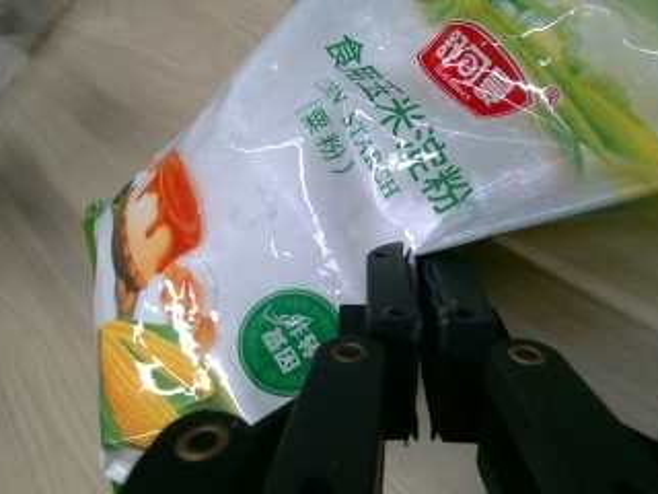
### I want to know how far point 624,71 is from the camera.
8.9 cm

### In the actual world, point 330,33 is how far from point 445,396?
9.4 cm

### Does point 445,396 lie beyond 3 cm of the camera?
yes

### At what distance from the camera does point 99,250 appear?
12.6 cm

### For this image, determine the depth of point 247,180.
10.2 cm

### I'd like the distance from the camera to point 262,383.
8.9 cm

